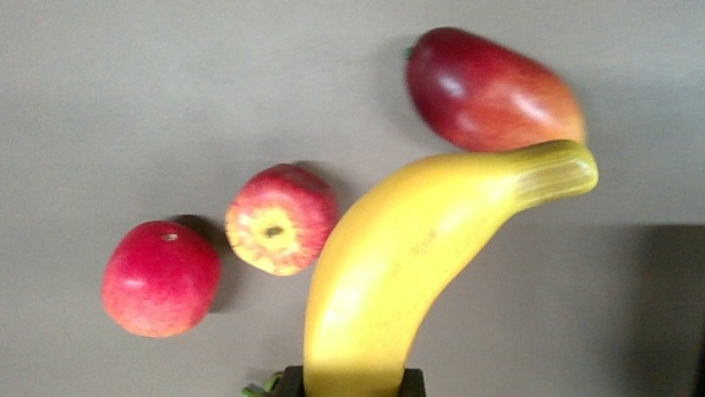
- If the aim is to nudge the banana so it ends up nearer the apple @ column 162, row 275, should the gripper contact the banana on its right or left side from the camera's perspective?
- Right
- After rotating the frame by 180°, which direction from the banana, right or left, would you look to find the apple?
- Right
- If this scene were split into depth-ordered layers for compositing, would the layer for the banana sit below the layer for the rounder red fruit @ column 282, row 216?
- No
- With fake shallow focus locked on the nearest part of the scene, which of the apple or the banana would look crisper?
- The banana
